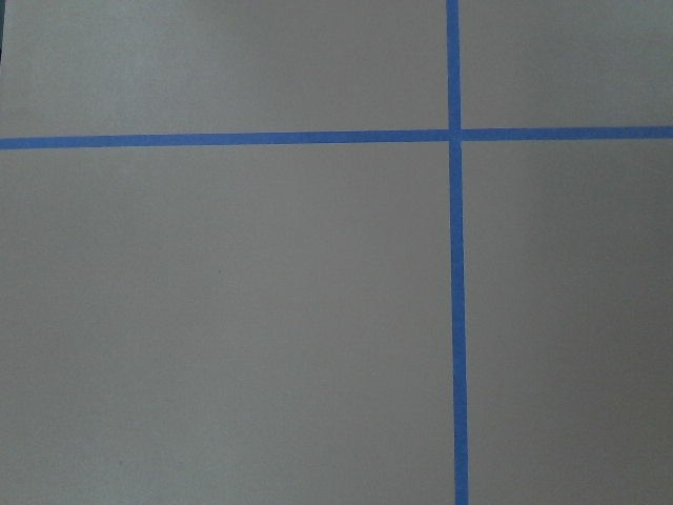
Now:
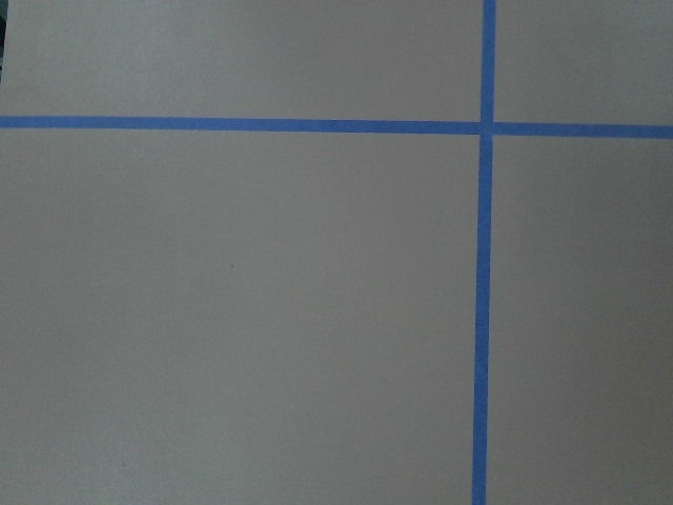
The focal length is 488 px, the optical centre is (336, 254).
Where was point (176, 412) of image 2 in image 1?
[169, 415]
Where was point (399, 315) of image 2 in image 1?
[379, 313]
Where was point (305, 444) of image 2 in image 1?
[294, 441]
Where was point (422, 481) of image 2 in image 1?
[407, 472]
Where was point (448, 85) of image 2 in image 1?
[418, 96]
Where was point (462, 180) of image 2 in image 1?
[434, 184]
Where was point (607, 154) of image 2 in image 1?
[569, 155]
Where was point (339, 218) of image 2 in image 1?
[319, 224]
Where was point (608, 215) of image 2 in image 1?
[572, 212]
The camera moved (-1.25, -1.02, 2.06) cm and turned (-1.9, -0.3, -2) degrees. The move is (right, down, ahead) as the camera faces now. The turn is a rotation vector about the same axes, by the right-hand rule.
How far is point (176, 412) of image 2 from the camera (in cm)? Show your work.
In image 1: (169, 415)
Lens distortion: small
With the camera's turn undone = (169, 415) rotated by (1.9, 0.3, 2) degrees = (168, 391)
Disparity in y = 391 - 412 = -21 px
Pixels from centre = 391 - 254 = 137 px
Depth = (focal length * move down - pixels from centre * move ahead) / disparity = (488 * (-1.02) - 137 * 2.06) / (-21) = (-497.76 - 282.22) / (-21) = -779.98 / (-21) = 37.1 cm
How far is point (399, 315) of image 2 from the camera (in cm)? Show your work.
In image 1: (379, 313)
Lens distortion: small
With the camera's turn undone = (379, 313) rotated by (1.9, 0.3, 2) degrees = (380, 298)
Disparity in x = 380 - 399 = -19 px
Pixels from centre = 380 - 336 = 44 px
Depth = (focal length * move right - pixels from centre * move ahead) / disparity = (488 * (-1.25) - 44 * 2.06) / (-19) = (-610 - 90.64) / (-19) = -700.64 / (-19) = 36.9 cm
